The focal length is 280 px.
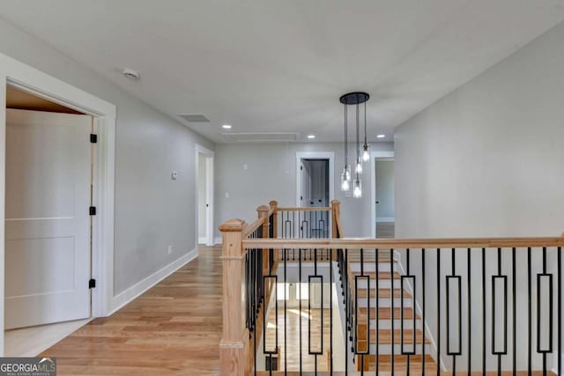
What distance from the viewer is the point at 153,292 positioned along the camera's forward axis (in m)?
3.34

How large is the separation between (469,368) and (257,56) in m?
2.58

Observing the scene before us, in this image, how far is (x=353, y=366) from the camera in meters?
3.72

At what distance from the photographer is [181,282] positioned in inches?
147

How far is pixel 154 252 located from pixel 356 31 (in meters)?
3.40

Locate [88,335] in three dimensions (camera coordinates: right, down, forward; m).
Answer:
(-1.67, 1.27, 2.40)

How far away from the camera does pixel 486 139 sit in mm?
2549

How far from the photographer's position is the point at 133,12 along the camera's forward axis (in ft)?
5.52

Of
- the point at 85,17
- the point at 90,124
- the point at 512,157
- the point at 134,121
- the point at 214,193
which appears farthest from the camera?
the point at 214,193

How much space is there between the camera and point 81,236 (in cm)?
265

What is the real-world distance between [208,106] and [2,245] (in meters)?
2.39

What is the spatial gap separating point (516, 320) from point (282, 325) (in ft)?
17.2

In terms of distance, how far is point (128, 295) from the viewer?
10.0 ft

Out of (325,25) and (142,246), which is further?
(142,246)

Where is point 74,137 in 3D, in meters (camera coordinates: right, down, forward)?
(-1.97, -0.48, 2.62)

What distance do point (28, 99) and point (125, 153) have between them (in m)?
0.96

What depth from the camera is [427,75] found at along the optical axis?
2.55 m

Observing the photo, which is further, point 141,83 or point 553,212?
point 141,83

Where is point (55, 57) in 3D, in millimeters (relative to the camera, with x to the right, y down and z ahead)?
(-1751, -1007, 2137)

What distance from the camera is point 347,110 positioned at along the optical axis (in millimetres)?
3654

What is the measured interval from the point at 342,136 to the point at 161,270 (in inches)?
151

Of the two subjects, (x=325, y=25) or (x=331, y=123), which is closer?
(x=325, y=25)

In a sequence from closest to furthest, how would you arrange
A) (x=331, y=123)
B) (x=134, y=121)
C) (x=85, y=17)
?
(x=85, y=17) < (x=134, y=121) < (x=331, y=123)
